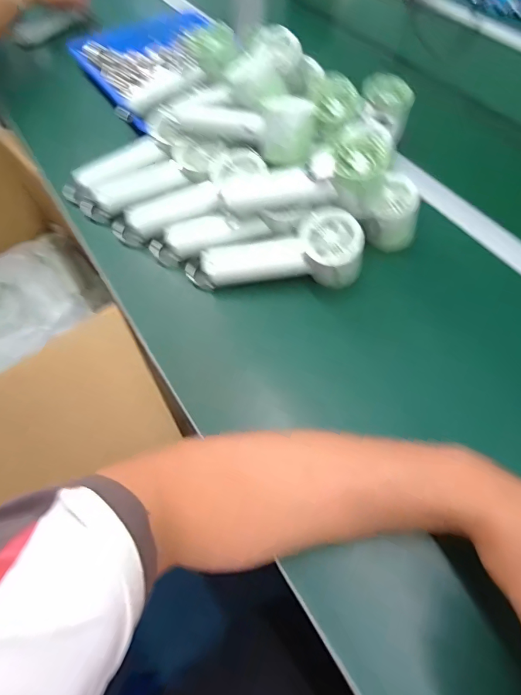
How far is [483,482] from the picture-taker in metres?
0.292

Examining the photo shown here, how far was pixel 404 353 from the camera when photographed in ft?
1.821

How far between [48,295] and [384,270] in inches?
24.25

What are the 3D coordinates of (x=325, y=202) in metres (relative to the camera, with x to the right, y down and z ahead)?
(0.071, -0.159, 0.427)

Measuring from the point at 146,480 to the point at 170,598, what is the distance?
0.336 meters

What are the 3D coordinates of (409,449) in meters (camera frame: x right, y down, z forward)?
(0.113, 0.075, 0.312)

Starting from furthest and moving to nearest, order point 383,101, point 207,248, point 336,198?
point 383,101 > point 207,248 > point 336,198

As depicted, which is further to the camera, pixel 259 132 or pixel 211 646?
pixel 211 646

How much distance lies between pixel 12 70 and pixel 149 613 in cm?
96.2

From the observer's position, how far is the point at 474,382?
1.638 feet

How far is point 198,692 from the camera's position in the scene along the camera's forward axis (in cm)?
52.6

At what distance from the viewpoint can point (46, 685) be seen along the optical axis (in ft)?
0.704

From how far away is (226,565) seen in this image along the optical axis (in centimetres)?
31.0

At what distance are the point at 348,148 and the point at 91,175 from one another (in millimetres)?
340

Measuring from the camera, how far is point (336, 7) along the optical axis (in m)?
1.393

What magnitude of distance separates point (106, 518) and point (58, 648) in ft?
0.234

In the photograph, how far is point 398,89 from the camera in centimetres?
53.7

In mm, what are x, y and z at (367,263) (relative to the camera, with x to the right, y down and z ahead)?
(151, -120, 558)

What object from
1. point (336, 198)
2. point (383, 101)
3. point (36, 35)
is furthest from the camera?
point (36, 35)

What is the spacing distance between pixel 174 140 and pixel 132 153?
0.221 ft

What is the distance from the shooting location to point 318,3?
1380 mm

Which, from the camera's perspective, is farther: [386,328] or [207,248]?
[386,328]

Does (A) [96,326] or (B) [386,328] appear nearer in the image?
(A) [96,326]
